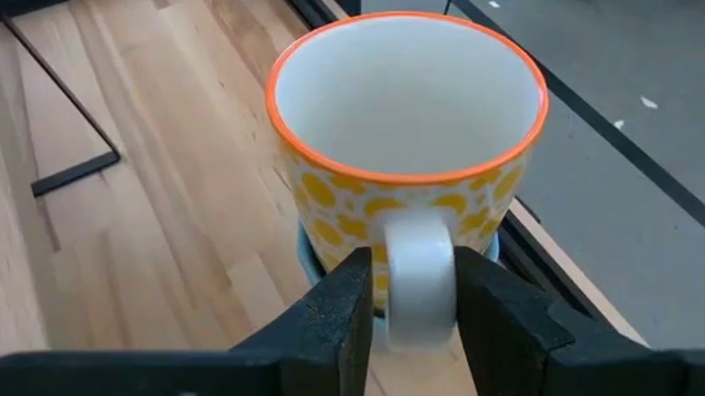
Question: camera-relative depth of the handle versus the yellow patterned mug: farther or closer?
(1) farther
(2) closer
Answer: (2)

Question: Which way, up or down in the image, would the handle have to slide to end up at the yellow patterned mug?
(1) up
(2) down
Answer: (1)

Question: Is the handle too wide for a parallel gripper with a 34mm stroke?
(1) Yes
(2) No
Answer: (2)

